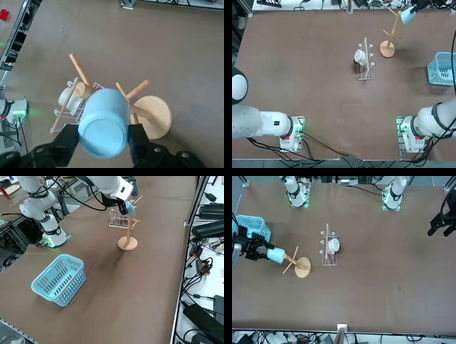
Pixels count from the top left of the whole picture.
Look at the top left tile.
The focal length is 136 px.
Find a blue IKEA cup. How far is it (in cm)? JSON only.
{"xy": [105, 119], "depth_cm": 11.9}
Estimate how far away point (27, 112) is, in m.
1.069
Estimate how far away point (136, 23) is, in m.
0.616
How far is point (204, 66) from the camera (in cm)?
42.2
